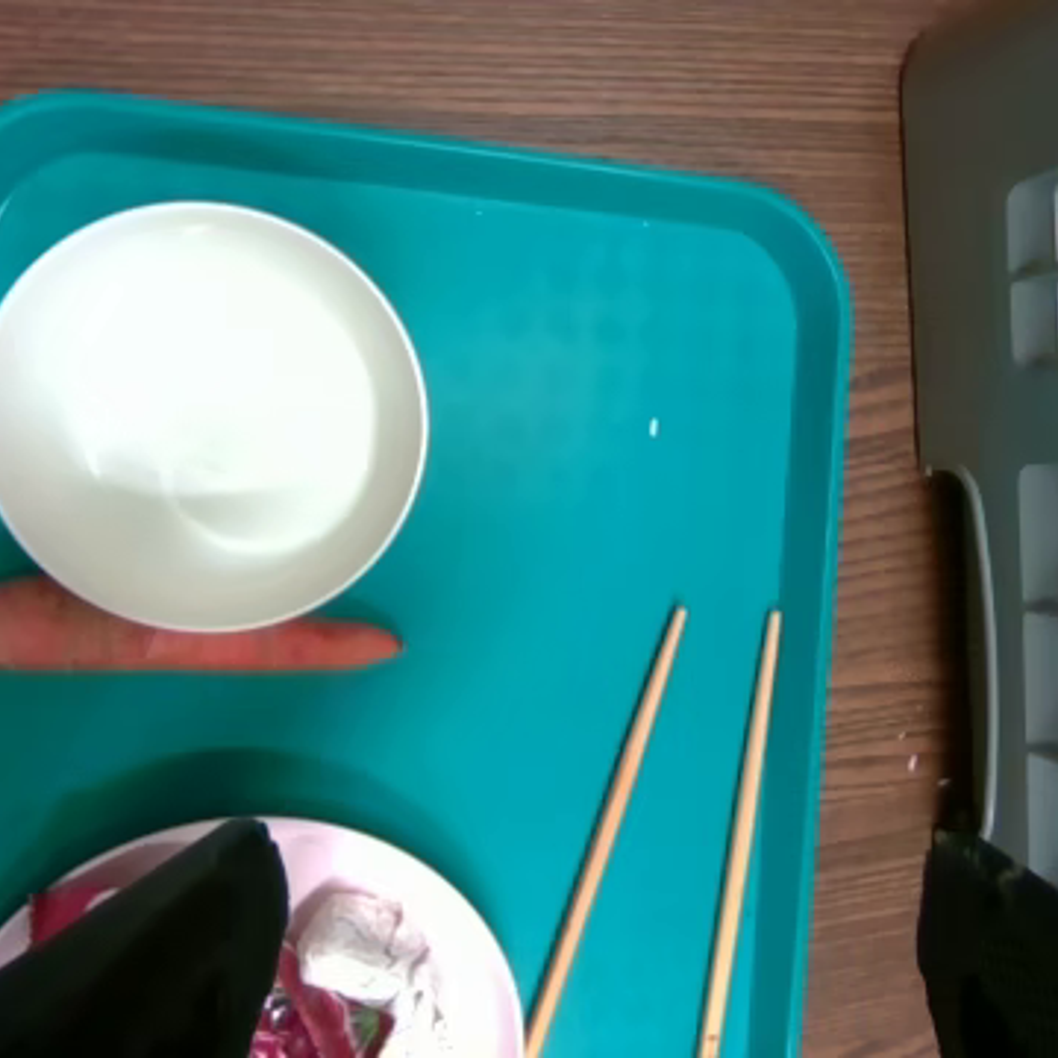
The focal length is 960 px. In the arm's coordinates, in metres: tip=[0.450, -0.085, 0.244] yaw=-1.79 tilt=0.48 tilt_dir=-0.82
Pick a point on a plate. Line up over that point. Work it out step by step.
Plate: at (339, 856)
Where the gripper would land: (400, 585)
Error right in the image ~ -0.021 m
Error up in the image ~ -0.088 m
Image right, in the arm's axes = (cos(yaw), sin(yaw)) = (cos(-1.79), sin(-1.79)) = (-0.217, -0.976)
Image up, in the arm's axes = (-sin(yaw), cos(yaw)) = (0.976, -0.217)
Move = error right * image right + error up * image up = -0.021 * (-0.217, -0.976) + (-0.088) * (0.976, -0.217) = (-0.081, 0.040) m
Goal = tip + move = (0.450, -0.085) + (-0.081, 0.040) = (0.369, -0.045) m
Distance to move = sqrt((-0.081)**2 + 0.040**2) = 0.090 m
Lined up already (within 0.02 m)? 0.090 >= 0.02, so no
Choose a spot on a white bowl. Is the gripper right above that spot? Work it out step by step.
White bowl: at (201, 392)
Where the gripper would land: (400, 585)
Error right in the image ~ -0.061 m
Error up in the image ~ 0.063 m
Image right, in the arm's axes = (cos(yaw), sin(yaw)) = (cos(-1.79), sin(-1.79)) = (-0.217, -0.976)
Image up, in the arm's axes = (-sin(yaw), cos(yaw)) = (0.976, -0.217)
Move = error right * image right + error up * image up = -0.061 * (-0.217, -0.976) + 0.063 * (0.976, -0.217) = (0.075, 0.046) m
Goal = tip + move = (0.450, -0.085) + (0.075, 0.046) = (0.525, -0.039) m
Distance to move = sqrt(0.075**2 + 0.046**2) = 0.088 m
Lined up (within 0.02 m)? 0.088 >= 0.02, so no
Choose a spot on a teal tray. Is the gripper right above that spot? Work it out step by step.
Teal tray: at (618, 295)
Where the gripper would land: (400, 585)
Error right in the image ~ 0.078 m
Error up in the image ~ 0.102 m
Image right, in the arm's axes = (cos(yaw), sin(yaw)) = (cos(-1.79), sin(-1.79)) = (-0.217, -0.976)
Image up, in the arm's axes = (-sin(yaw), cos(yaw)) = (0.976, -0.217)
Move = error right * image right + error up * image up = 0.078 * (-0.217, -0.976) + 0.102 * (0.976, -0.217) = (0.083, -0.098) m
Goal = tip + move = (0.450, -0.085) + (0.083, -0.098) = (0.533, -0.183) m
Distance to move = sqrt(0.083**2 + (-0.098)**2) = 0.128 m
Lined up (within 0.02 m)? 0.128 >= 0.02, so no
